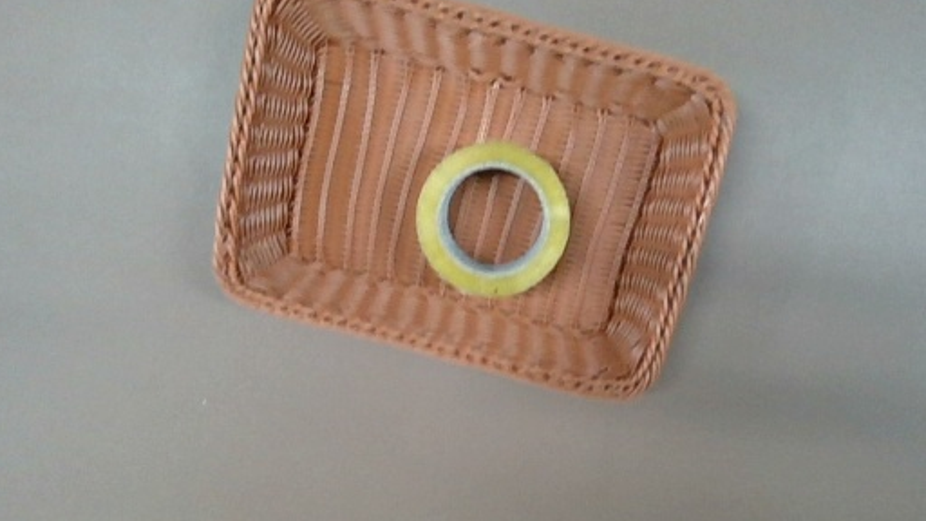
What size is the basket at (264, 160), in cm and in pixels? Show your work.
True span ≈ 34.7 cm
Opposite edges: (233, 121), (700, 247)
Span in pixels = √((700 - 233)² + (247 - 121)²) = 484 px
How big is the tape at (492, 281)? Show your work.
True span ≈ 11.7 cm
Opposite edges: (493, 142), (493, 297)
Span in pixels = 297 - 142 = 155 px
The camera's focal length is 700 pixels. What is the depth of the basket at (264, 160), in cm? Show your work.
Distance from the camera = focal length · true span / span in pixels = 700 · 34.7 / 484 = 50.2 cm
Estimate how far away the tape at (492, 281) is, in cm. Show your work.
Distance from the camera = focal length · true span / span in pixels = 700 · 11.7 / 155 = 52.8 cm
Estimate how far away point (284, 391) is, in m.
0.602
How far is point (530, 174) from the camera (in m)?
0.526
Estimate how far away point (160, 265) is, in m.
0.583
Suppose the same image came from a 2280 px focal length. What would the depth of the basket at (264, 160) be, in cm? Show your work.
Distance from the camera = focal length · true span / span in pixels = 2280 · 34.7 / 484 = 163.5 cm
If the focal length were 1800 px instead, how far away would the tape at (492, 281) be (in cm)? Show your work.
Distance from the camera = focal length · true span / span in pixels = 1800 · 11.7 / 155 = 135.9 cm
